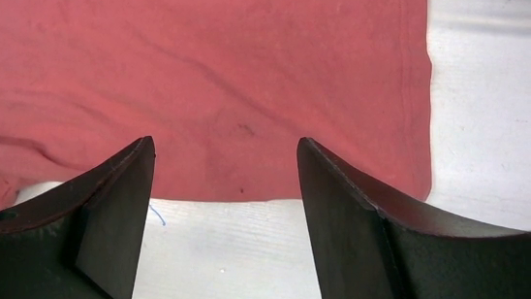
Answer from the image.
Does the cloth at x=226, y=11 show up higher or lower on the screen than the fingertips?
In the image, the cloth at x=226, y=11 appears higher than the fingertips.
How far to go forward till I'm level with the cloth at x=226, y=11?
The cloth at x=226, y=11: 0.176 m.
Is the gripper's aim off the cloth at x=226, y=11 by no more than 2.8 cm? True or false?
False.
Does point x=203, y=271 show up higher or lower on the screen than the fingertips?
Point x=203, y=271 is lower in the picture.
